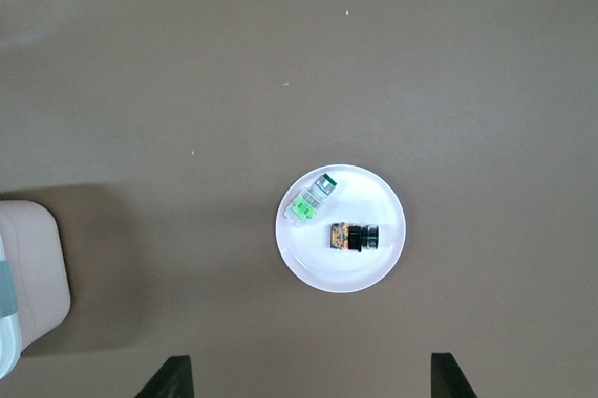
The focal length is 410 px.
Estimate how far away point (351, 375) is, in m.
0.621
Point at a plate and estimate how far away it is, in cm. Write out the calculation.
Position in the image: (362, 201)
Edges: (276, 228), (405, 228)
Size in pixels = 405 - 276 = 129 px
Real size ≈ 18.5 cm
Depth = focal length · real size / size in pixels = 410 · 18.5 / 129 = 58.8 cm
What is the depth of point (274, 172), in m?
0.590
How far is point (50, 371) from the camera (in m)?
0.638
